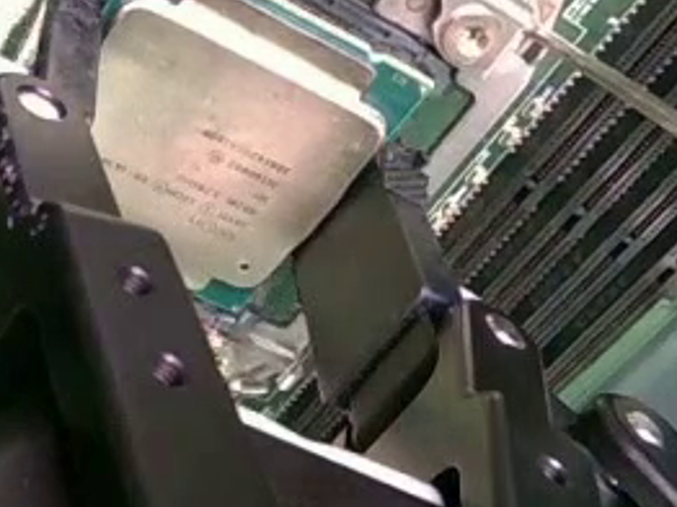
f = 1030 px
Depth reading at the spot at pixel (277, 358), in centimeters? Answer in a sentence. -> It's roughly 18.2 centimetres from the lens.
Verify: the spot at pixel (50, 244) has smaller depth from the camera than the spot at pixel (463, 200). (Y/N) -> Y.
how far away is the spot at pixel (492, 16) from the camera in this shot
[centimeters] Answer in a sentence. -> It's about 14.7 centimetres away.
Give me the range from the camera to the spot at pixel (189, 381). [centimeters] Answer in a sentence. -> That's 7.9 centimetres.
